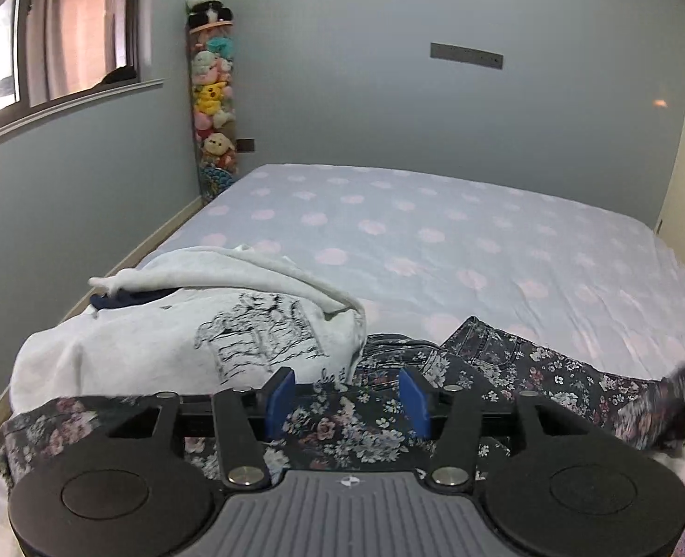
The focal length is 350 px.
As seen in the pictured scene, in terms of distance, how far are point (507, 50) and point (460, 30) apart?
0.254 meters

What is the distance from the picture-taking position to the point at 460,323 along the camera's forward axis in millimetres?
543

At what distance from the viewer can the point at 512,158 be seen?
1600mm

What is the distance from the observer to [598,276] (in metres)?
0.666

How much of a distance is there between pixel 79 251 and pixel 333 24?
1602mm

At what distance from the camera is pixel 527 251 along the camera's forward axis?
0.745m

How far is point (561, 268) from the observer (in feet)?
2.256

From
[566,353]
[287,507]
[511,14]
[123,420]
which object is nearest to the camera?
[287,507]

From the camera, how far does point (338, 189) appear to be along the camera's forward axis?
101.0 centimetres

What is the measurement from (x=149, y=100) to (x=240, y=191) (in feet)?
3.226

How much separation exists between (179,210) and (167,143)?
0.396 meters

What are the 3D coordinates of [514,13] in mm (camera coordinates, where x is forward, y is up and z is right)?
(1202, 1326, 842)

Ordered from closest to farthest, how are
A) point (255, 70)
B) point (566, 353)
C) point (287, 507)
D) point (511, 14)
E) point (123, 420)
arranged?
point (287, 507), point (123, 420), point (566, 353), point (511, 14), point (255, 70)

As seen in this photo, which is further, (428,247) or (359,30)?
(359,30)

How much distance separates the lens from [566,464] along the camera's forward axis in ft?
0.179

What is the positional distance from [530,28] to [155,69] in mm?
1880

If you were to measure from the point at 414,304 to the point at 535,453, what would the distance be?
526 millimetres

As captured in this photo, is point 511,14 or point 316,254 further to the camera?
point 511,14

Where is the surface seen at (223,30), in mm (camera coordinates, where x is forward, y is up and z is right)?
(1459, 1336, -640)

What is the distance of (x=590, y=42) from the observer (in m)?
1.149

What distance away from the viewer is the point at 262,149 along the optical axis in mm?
1897

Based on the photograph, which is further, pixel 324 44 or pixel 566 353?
pixel 324 44

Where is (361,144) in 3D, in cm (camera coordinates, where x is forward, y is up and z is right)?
(175.8, 70.6, 10.0)
